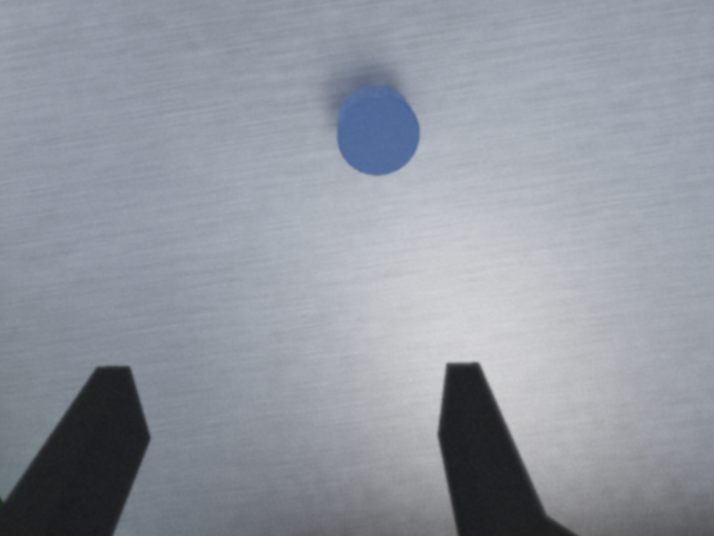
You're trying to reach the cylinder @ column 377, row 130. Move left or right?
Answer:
Right.
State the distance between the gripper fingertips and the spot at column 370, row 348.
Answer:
28.9 centimeters.
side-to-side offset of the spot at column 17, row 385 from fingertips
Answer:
23.9 centimeters to the left.
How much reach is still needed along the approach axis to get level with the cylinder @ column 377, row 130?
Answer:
19.8 centimeters.
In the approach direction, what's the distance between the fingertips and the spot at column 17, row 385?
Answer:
21.7 centimeters.
